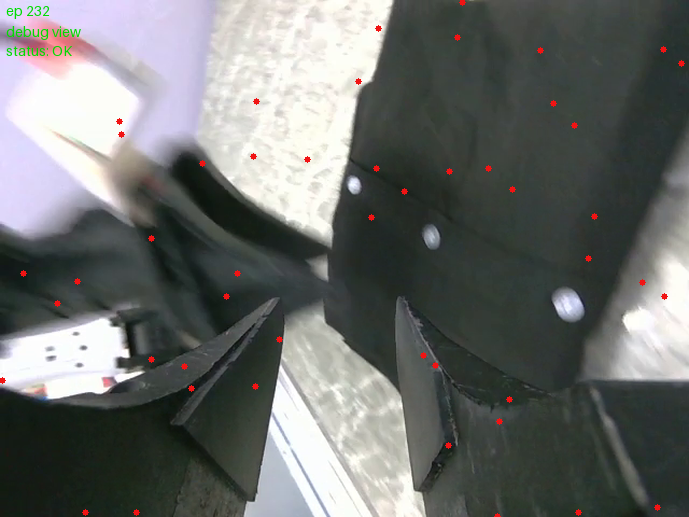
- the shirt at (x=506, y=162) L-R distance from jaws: 0.090 meters right
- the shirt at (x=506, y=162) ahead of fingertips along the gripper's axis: 0.110 meters
